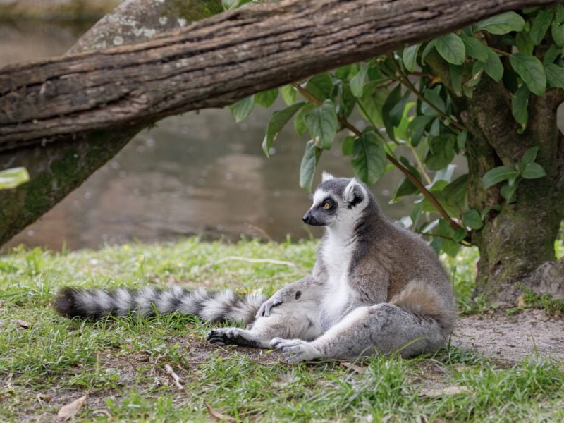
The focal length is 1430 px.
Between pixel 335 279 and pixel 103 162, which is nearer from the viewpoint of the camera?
pixel 103 162

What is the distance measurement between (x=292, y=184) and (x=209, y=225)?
3.76 meters

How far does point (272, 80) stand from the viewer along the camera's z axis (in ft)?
16.3

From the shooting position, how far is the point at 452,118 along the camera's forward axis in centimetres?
925

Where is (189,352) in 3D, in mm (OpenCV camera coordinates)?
(-429, 656, 6688)

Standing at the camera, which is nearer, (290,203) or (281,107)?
(290,203)

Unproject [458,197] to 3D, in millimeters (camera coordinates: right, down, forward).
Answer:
(1181, -92, 9605)

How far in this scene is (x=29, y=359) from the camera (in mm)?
6123

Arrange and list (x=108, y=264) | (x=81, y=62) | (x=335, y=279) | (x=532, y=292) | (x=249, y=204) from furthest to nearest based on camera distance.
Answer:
1. (x=249, y=204)
2. (x=108, y=264)
3. (x=532, y=292)
4. (x=335, y=279)
5. (x=81, y=62)

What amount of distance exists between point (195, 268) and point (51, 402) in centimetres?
584

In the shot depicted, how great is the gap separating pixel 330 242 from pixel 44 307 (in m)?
1.66

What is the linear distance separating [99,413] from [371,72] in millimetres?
4105

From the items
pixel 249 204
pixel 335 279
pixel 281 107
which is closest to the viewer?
pixel 335 279

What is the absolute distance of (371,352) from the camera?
6.49 meters

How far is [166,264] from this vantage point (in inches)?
451

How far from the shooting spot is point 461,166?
22933 mm

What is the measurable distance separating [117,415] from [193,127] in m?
24.2

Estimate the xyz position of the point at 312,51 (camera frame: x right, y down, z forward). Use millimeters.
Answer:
(103, -541, 4837)

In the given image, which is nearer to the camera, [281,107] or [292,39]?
[292,39]

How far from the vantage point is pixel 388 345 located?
6.51 meters

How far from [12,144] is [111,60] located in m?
0.45

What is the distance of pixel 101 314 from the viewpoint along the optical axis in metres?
7.37

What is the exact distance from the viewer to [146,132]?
30054 millimetres
